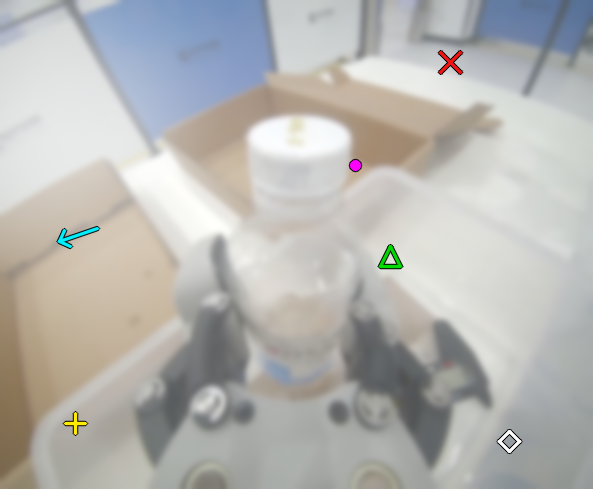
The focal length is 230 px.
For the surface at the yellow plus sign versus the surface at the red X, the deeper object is the surface at the red X.
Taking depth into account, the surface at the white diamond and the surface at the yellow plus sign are 29.4 centimeters apart.
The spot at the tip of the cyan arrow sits 30.9 centimeters from the camera.
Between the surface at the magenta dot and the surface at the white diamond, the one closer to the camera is the surface at the white diamond.
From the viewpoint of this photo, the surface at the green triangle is 25.3 centimeters away.
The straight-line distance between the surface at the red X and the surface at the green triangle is 390.1 centimeters.
